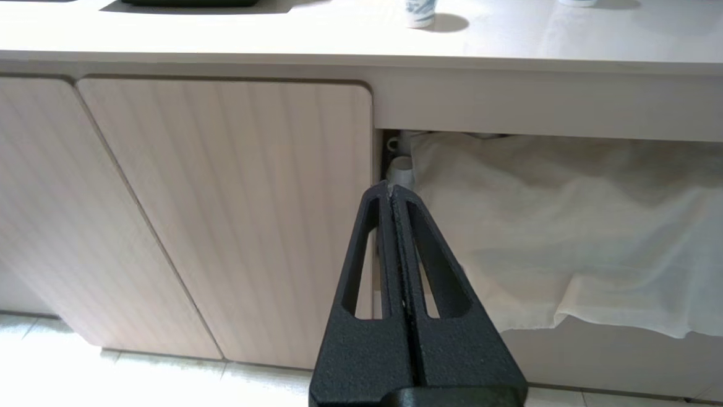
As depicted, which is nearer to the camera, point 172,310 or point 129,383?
point 172,310

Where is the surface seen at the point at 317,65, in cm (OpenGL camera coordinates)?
(-5.4, 16.9, -50.1)

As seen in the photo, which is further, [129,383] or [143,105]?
[129,383]

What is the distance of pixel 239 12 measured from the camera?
60.7cm

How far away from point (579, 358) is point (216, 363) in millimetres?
943

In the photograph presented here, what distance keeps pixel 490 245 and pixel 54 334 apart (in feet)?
4.278

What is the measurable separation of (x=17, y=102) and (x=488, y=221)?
0.795m

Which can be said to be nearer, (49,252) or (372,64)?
(372,64)

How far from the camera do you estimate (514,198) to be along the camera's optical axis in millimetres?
780

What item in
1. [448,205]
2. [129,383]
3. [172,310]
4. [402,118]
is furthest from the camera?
[129,383]

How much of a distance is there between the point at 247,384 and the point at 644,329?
3.133ft

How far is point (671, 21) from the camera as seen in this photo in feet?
1.782

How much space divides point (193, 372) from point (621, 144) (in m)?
1.190

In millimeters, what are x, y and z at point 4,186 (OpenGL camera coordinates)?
(-640, 31, -710)

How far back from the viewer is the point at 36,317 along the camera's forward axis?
4.093 ft

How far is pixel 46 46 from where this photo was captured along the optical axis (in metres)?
0.533

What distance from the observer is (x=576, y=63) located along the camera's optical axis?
18.34 inches

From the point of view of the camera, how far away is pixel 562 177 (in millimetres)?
760

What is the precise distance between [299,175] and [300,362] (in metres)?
0.635

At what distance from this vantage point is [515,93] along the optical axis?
1.646 ft

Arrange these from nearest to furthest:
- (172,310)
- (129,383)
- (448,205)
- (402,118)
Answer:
(402,118) → (448,205) → (172,310) → (129,383)

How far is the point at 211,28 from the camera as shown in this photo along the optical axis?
0.562 m

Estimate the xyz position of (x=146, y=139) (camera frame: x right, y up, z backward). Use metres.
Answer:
(-0.320, 0.096, -0.596)
